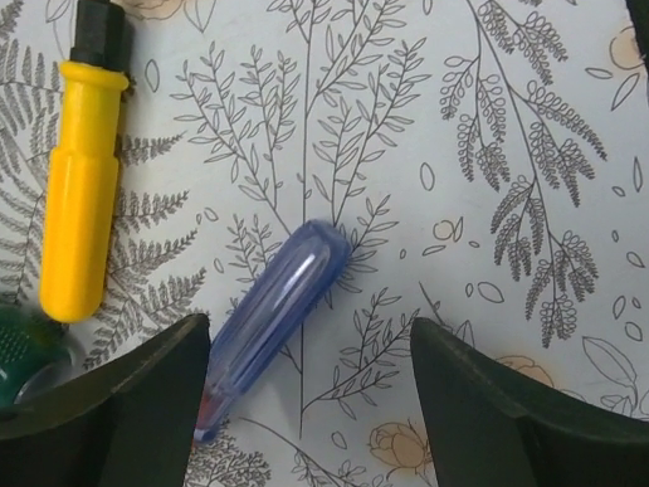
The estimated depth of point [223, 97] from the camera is 15.1 cm.
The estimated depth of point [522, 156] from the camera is 14.0 cm.
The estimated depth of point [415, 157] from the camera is 14.5 cm.
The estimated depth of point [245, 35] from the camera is 14.7 cm.
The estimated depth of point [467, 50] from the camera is 13.8 cm.
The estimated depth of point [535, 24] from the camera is 13.5 cm.
